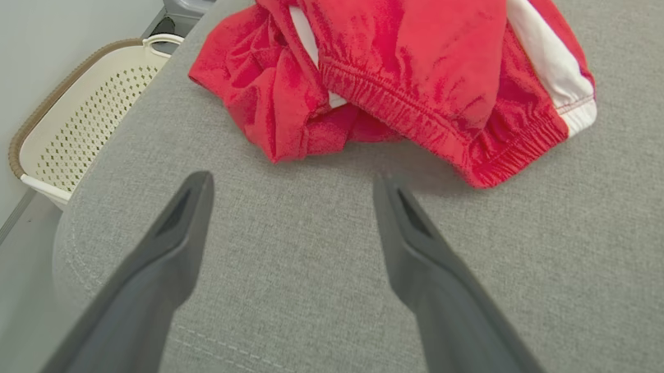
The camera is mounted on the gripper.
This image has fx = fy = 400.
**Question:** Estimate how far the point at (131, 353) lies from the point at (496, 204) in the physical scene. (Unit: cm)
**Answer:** My estimate is 22.5 cm.

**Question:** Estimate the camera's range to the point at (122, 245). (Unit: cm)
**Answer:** Somewhere near 23.1 cm.

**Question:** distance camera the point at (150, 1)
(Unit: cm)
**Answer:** Roughly 75.8 cm from the viewpoint.

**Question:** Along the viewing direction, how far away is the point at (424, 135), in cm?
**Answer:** Around 20.2 cm.

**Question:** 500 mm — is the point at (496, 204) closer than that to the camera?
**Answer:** Yep.

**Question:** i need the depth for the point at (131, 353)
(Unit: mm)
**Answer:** It's 63 mm away.

